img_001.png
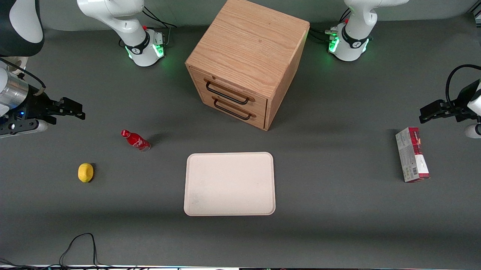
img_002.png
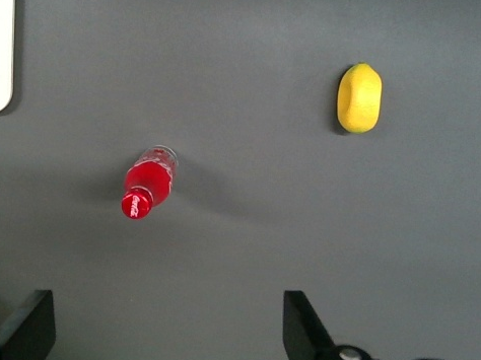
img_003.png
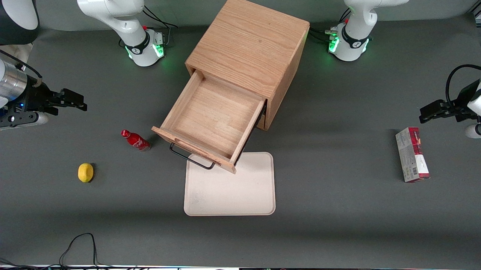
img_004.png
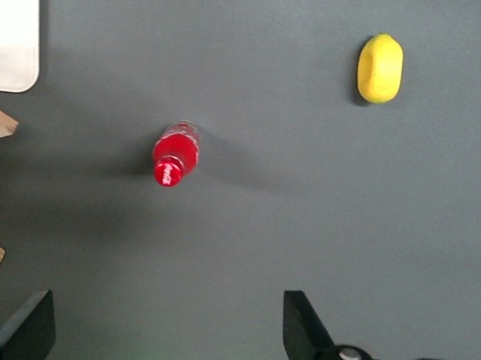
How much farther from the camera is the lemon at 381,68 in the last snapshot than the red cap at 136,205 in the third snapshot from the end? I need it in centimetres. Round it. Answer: 11 centimeters.
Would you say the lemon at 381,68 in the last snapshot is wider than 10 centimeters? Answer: Nope.
